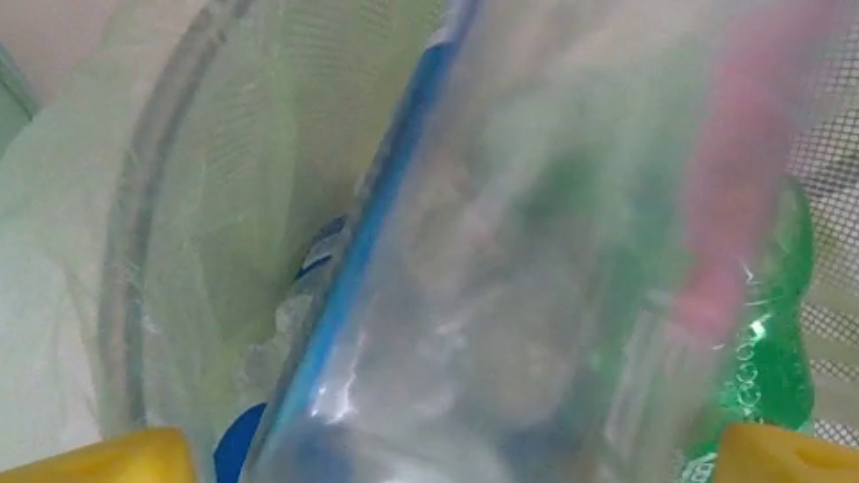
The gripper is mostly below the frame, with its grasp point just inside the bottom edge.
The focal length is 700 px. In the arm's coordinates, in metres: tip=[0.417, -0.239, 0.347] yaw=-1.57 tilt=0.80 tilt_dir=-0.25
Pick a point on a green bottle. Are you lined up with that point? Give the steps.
Green bottle: pixel (767, 382)
Spot straight below the gripper: (312, 445)
Error right in the picture: about 0.107 m
Error up in the picture: about 0.016 m
Picture right, in the arm's axes = (cos(yaw), sin(yaw)) = (cos(-1.57), sin(-1.57)) = (0.001, -1.000)
Picture up, in the arm's axes = (-sin(yaw), cos(yaw)) = (1.000, 0.001)
Move = error right * picture right + error up * picture up = 0.107 * (0.001, -1.000) + 0.016 * (1.000, 0.001) = (0.016, -0.107) m
Goal = tip + move = (0.417, -0.239) + (0.016, -0.107) = (0.433, -0.346) m
Distance to move = sqrt(0.016^2 + (-0.107)^2) = 0.108 m
Lined up (within 0.02 m)? 0.108 >= 0.02, so no
